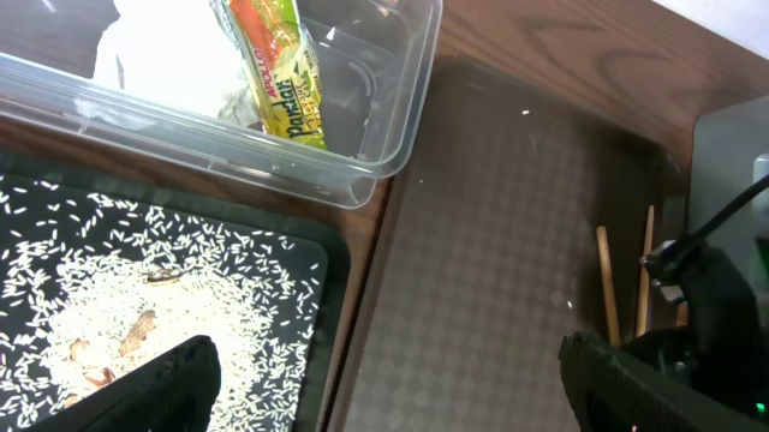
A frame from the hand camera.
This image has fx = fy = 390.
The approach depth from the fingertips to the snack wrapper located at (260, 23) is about 215 millimeters.
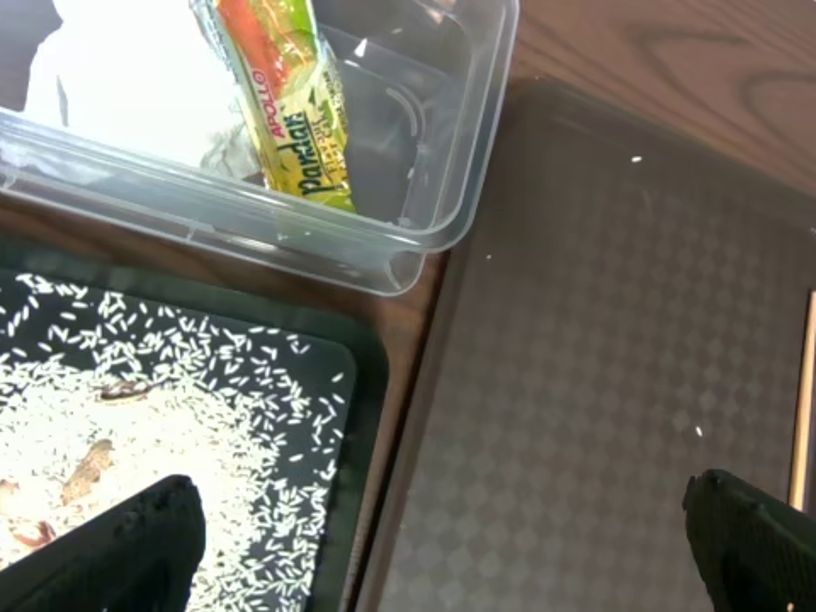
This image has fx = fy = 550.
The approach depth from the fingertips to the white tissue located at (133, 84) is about 221 millimeters.
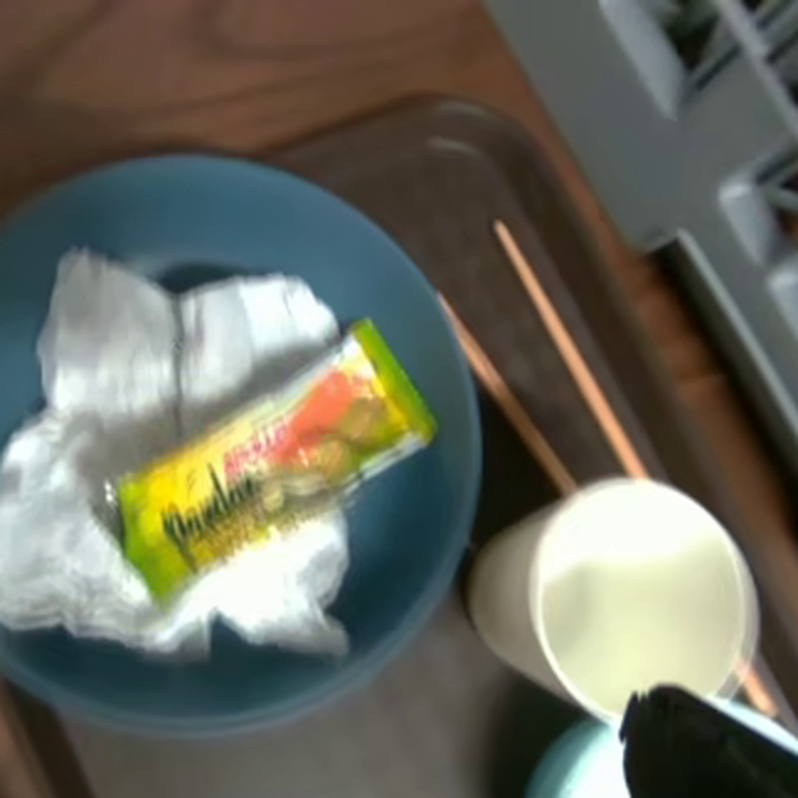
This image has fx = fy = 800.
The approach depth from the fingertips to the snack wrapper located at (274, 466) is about 192 millimeters.
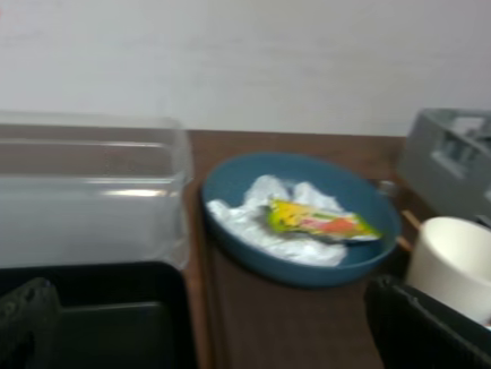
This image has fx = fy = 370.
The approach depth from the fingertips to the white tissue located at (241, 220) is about 269 millimeters.
